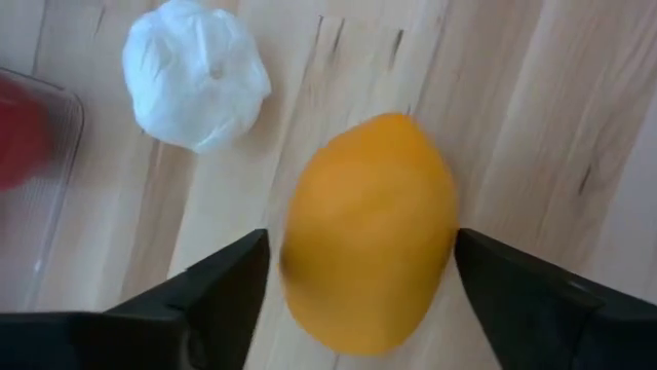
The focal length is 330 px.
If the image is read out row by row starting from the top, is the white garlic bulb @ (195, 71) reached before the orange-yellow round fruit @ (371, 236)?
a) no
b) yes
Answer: b
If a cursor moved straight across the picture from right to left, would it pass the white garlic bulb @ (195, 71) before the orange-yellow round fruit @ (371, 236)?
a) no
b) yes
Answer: a
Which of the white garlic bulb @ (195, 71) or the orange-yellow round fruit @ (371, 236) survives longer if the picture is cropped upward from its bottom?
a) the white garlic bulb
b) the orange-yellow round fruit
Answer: a
